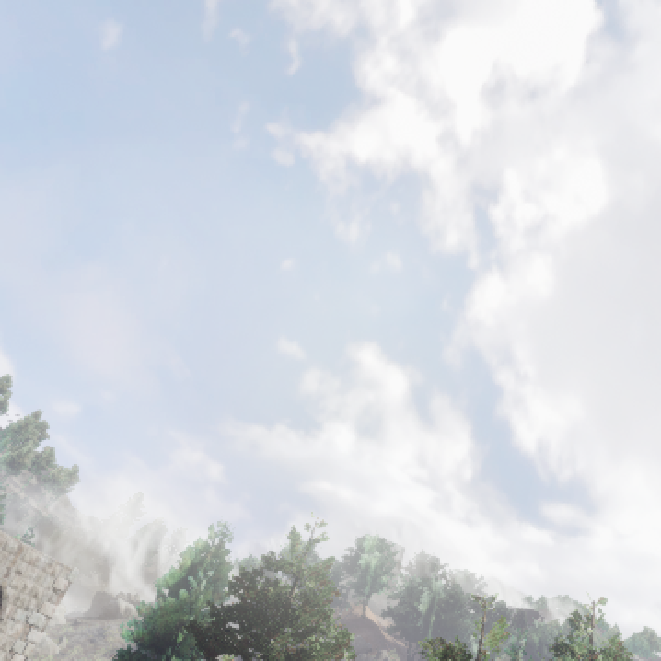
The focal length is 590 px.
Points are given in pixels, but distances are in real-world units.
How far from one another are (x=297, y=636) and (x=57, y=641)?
6683 centimetres

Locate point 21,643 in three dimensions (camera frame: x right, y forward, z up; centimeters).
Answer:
(-1073, 2586, -1091)

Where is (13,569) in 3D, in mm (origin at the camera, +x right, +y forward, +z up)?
(-10989, 25336, -8212)

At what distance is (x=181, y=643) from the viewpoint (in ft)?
93.0

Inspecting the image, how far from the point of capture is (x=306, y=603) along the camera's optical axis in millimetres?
20731

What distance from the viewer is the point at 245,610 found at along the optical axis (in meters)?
21.1

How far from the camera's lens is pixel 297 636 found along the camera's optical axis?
21.6 meters

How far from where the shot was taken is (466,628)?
8040cm

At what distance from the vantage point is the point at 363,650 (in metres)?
87.4

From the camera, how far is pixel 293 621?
20109 mm

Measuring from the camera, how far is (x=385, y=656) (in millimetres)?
85869

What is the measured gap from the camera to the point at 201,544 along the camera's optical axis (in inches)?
1614

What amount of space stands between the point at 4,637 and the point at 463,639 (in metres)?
67.6

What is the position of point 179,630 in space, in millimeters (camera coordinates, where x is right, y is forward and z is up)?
(-5714, 28355, -12002)
